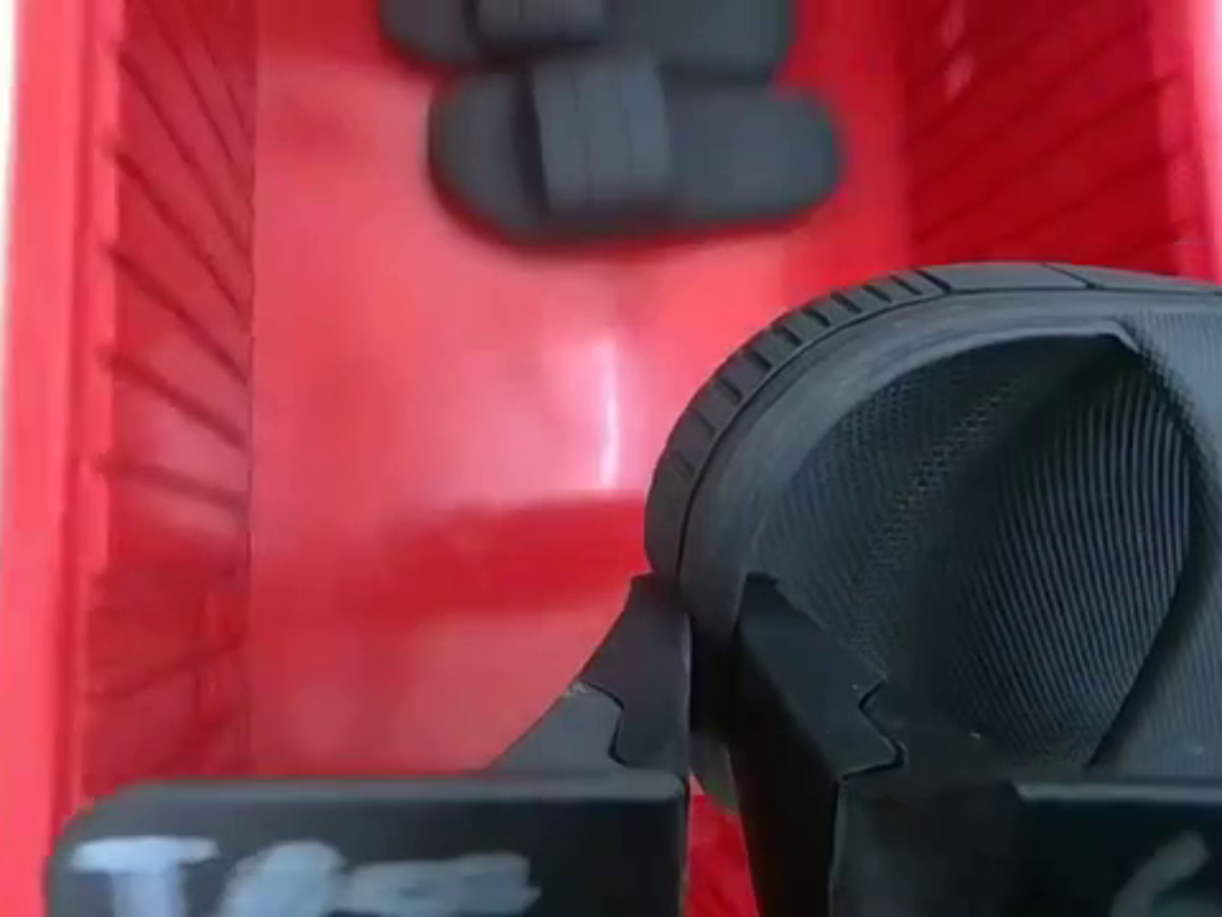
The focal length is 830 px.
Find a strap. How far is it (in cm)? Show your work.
Location: (599, 92)
Opposite edges: (593, 56), (614, 215)
Size in pixels = √((614 − 593)² + (215 − 56)²) = 160 px
Physical size ≈ 8.4 cm
Distance from the camera = focal length × physical size ÷ size in pixels = 830 × 8.4 ÷ 160 = 43.6 cm
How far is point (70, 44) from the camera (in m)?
0.230
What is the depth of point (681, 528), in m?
0.104
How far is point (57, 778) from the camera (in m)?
0.211
